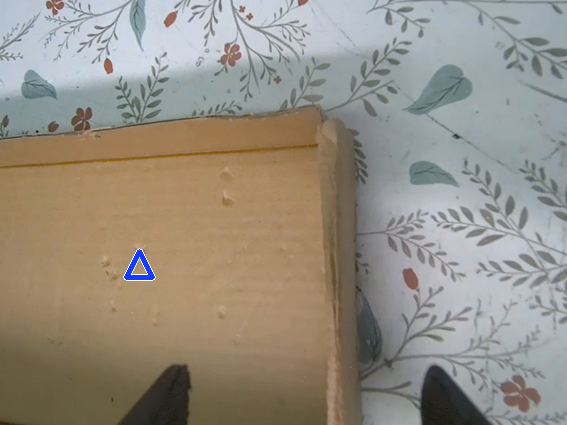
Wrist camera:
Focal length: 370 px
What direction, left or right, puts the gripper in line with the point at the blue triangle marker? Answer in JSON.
{"estimate": "left"}
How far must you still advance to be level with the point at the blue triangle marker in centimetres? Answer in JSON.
{"estimate_cm": 11.2}
